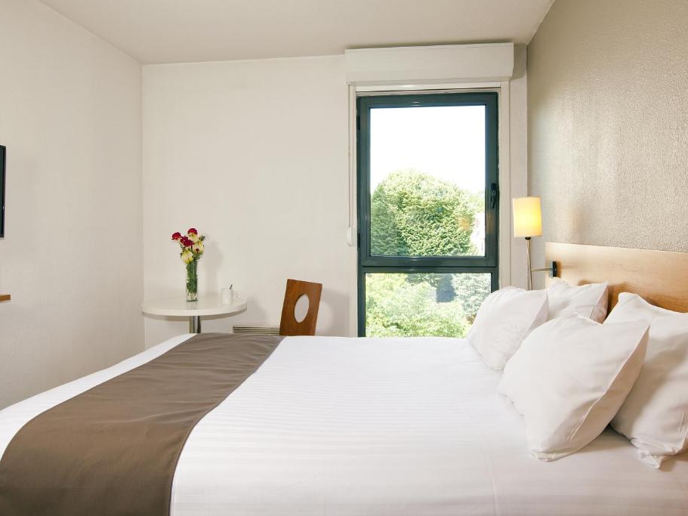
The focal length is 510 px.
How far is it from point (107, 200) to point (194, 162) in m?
0.73

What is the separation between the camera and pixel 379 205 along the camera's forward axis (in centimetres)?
387

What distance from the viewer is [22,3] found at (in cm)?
278

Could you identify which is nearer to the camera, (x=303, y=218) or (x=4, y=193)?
(x=4, y=193)

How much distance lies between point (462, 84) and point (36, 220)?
9.65 ft

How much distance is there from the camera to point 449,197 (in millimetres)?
3798

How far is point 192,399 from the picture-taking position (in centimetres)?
164

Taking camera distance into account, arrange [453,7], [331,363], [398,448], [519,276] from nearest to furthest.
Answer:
[398,448] → [331,363] → [453,7] → [519,276]

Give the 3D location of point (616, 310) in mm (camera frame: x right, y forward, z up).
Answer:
(909, 1700, -176)

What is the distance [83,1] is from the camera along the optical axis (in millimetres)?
2926

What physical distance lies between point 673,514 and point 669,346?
1.28 feet

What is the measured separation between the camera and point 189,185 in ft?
13.1

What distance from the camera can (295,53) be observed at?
3.77m

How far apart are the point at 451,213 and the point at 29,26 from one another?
115 inches

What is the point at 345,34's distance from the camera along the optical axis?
134 inches

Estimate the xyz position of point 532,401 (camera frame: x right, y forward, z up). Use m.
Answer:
(0.51, 1.39, -0.39)

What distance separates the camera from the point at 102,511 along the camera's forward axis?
1.22 meters

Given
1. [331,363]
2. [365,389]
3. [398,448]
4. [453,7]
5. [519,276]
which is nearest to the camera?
[398,448]

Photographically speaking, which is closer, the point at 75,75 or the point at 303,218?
the point at 75,75

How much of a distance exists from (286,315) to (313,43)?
191 cm

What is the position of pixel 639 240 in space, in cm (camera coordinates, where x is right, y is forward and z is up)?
(112, 194, 7)

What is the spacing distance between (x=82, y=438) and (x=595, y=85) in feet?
8.14

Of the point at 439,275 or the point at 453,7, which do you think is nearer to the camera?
the point at 453,7
